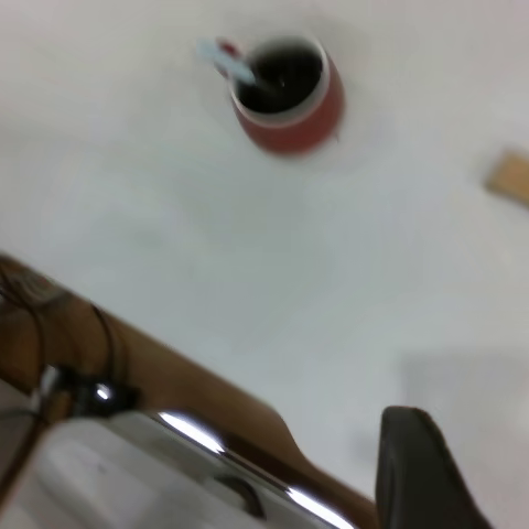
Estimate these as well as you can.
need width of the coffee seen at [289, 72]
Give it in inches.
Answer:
2.1 in
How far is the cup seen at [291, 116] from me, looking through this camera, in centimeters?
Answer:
54.0 cm
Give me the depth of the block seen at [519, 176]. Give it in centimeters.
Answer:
55.2 cm
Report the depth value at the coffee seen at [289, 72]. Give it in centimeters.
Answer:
56.0 cm
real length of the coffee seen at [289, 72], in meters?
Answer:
0.076 m
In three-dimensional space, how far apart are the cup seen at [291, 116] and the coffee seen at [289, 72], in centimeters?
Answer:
4.6 cm
